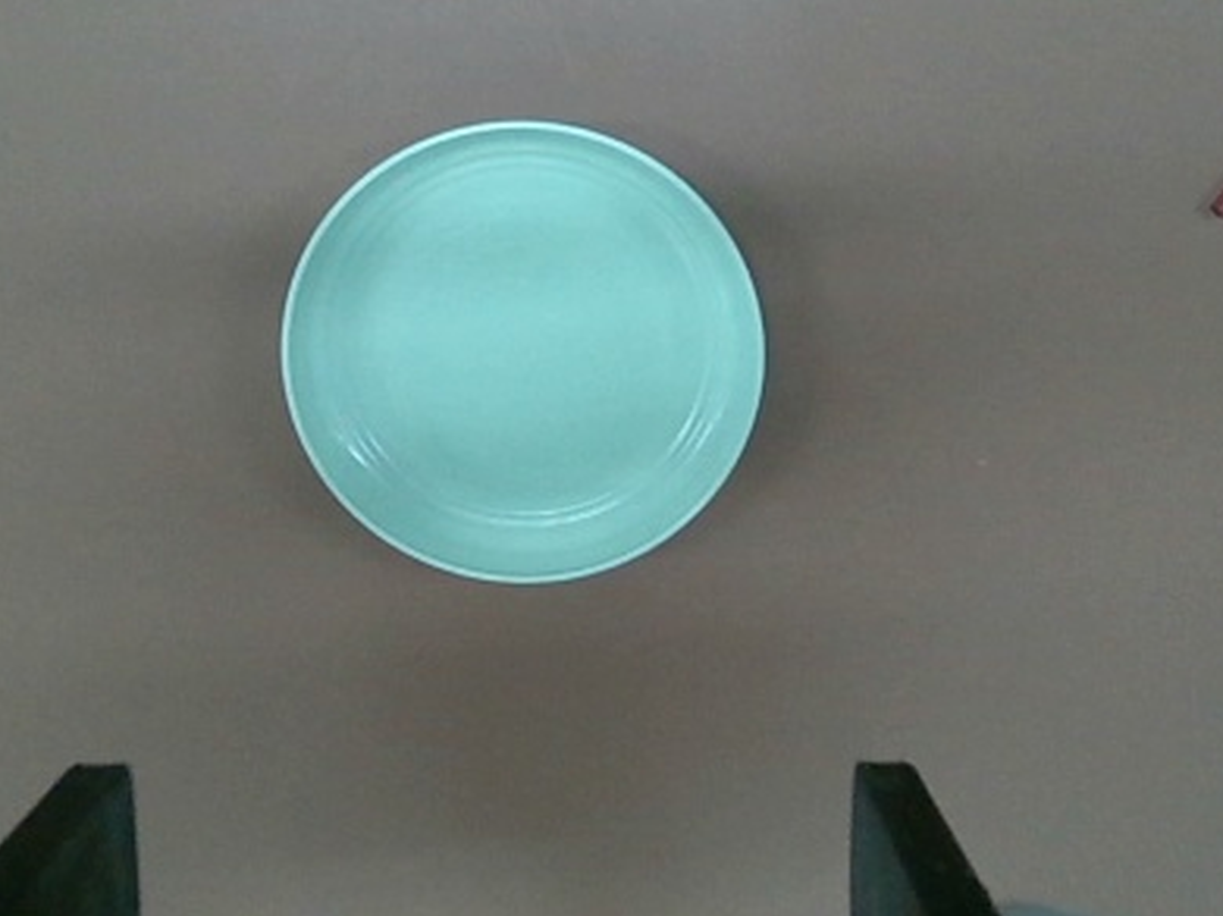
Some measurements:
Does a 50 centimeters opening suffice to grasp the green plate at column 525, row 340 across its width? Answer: Yes.
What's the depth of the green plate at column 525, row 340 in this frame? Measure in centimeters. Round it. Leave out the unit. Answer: 52
